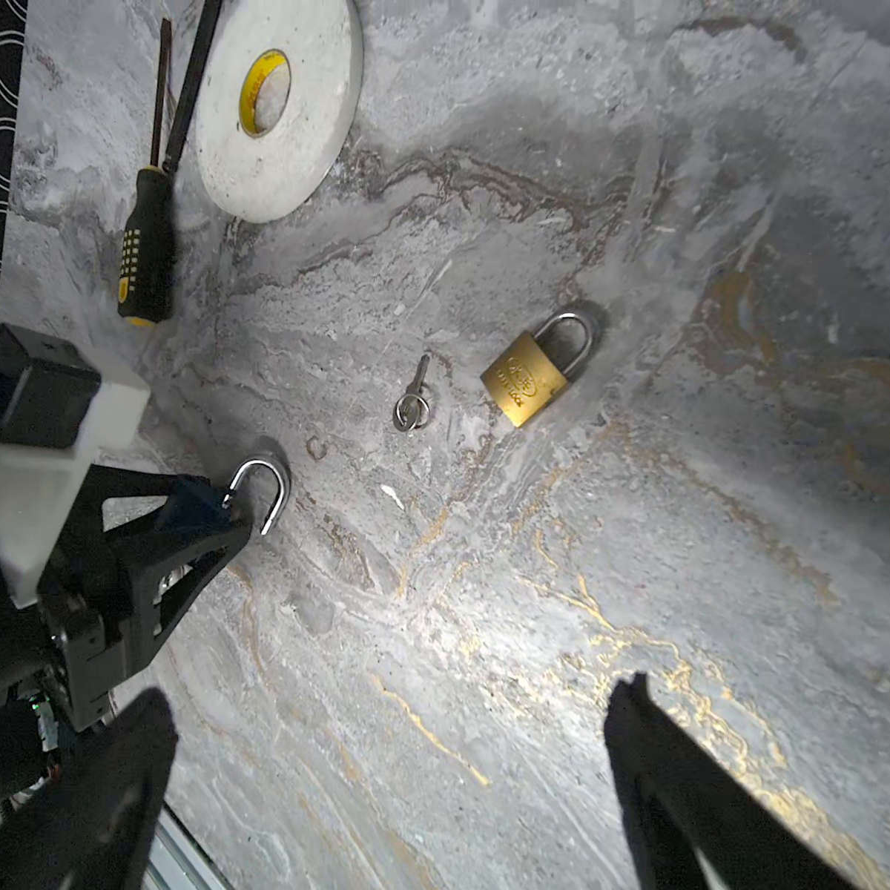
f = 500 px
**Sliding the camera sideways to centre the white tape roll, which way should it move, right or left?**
Left

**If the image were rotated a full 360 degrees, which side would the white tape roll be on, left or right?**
Left

